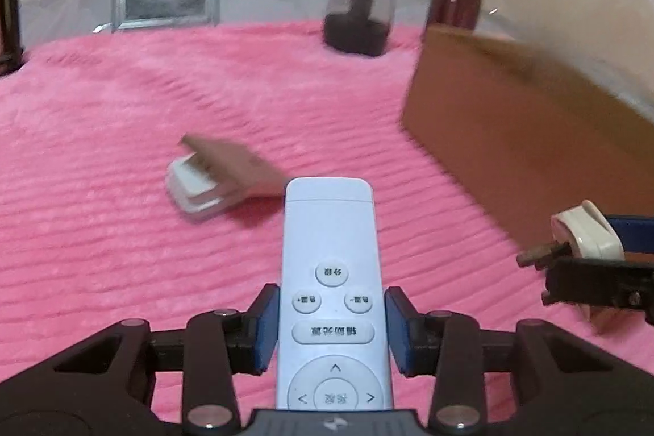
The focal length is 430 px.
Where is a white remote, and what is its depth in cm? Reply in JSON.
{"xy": [334, 353], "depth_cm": 13.0}
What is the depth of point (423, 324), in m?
0.108
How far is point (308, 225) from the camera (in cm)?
17.0
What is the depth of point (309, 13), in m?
0.974
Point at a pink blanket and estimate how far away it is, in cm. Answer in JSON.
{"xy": [37, 227], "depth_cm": 29.2}
